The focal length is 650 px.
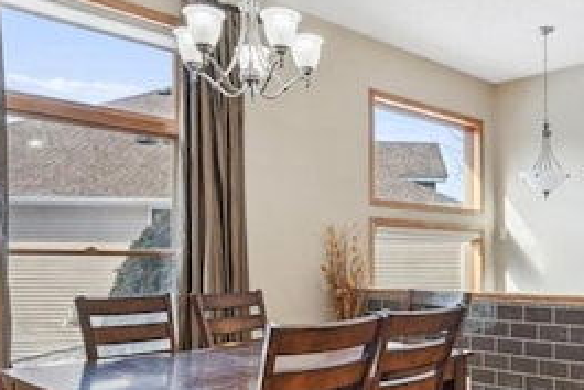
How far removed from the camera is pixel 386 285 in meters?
5.33

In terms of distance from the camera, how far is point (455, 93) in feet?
19.7

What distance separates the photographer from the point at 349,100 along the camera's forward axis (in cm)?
508

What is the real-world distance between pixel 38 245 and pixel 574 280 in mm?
4253

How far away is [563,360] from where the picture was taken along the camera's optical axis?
3.29m

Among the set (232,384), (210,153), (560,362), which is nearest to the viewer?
(232,384)

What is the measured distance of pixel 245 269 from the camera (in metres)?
4.18

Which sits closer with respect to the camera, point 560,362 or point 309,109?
point 560,362

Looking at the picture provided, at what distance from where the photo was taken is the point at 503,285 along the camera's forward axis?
20.3 ft

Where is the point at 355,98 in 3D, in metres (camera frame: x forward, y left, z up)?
(5.13, -0.53, 0.73)

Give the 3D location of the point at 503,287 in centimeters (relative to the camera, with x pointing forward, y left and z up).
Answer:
(623, -213, -92)

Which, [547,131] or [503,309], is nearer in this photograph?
[503,309]

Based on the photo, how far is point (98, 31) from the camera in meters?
4.11

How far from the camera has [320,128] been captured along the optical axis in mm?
4856

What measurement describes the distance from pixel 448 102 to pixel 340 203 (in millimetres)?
1722

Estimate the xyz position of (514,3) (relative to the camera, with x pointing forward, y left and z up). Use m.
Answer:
(4.43, -1.55, 1.32)

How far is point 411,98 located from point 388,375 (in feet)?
12.5

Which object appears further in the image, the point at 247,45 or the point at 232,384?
the point at 247,45

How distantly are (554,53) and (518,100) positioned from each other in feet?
2.72

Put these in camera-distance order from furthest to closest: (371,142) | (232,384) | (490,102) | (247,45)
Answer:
1. (490,102)
2. (371,142)
3. (247,45)
4. (232,384)

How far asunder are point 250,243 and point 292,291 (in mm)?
474

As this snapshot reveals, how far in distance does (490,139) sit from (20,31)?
4165mm

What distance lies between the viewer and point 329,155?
16.0ft
